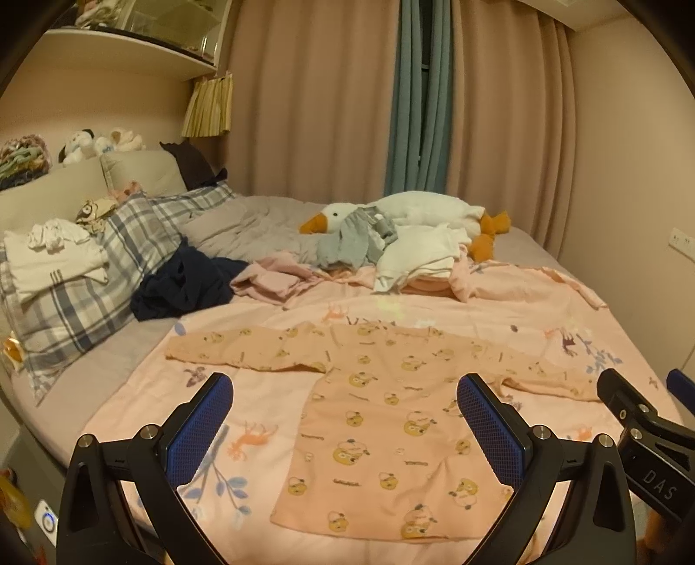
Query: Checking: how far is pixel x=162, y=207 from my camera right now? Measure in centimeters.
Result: 84
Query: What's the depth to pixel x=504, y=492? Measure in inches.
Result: 10
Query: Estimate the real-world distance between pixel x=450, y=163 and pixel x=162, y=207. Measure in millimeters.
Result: 1453
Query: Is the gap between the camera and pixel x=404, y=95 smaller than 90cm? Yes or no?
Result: no
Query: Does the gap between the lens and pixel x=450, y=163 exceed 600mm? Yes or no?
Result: yes
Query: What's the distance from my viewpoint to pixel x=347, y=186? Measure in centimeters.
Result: 148
